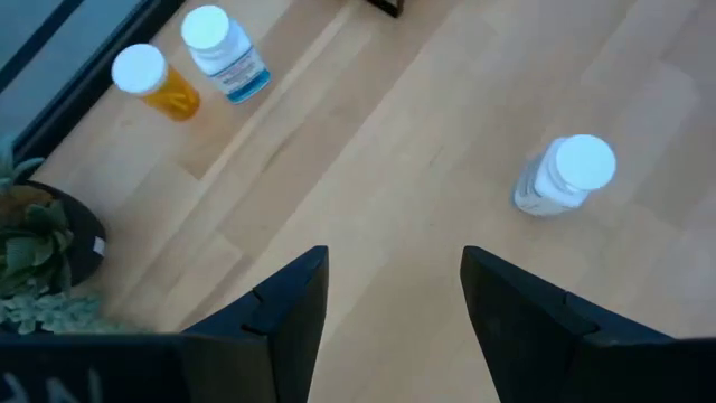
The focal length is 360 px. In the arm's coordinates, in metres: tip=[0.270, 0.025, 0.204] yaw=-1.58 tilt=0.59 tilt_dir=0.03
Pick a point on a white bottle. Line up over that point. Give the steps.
White bottle: pixel (573, 169)
Going straight down, the gripper lands at: (381, 285)
Gap right in the image ≈ 0.128 m
Gap up in the image ≈ 0.072 m
Image right, in the arm's axes = (cos(yaw), sin(yaw)) = (cos(-1.58), sin(-1.58)) = (-0.009, -1.000)
Image up, in the arm's axes = (-sin(yaw), cos(yaw)) = (1.000, -0.009)
Move = gap right · image right + gap up · image up = 0.128 · (-0.009, -1.000) + 0.072 · (1.000, -0.009) = (0.071, -0.129) m
Target = tip + move = (0.270, 0.025) + (0.071, -0.129) = (0.341, -0.104) m
Distance to move = √(0.071² + (-0.129)²) = 0.147 m
Lined up before moving (within 0.02 m)? 0.147 ≥ 0.02, so no
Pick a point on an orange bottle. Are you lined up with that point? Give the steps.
Orange bottle: pixel (145, 77)
Going straight down, the gripper lands at: (381, 285)
Gap right in the image ≈ -0.193 m
Gap up in the image ≈ 0.167 m
Image right, in the arm's axes = (cos(yaw), sin(yaw)) = (cos(-1.58), sin(-1.58)) = (-0.009, -1.000)
Image up, in the arm's axes = (-sin(yaw), cos(yaw)) = (1.000, -0.009)
Move = gap right · image right + gap up · image up = -0.193 · (-0.009, -1.000) + 0.167 · (1.000, -0.009) = (0.169, 0.191) m
Target = tip + move = (0.270, 0.025) + (0.169, 0.191) = (0.439, 0.216) m
Distance to move = √(0.169² + 0.191²) = 0.255 m
Lined up (within 0.02 m)? 0.255 ≥ 0.02, so no
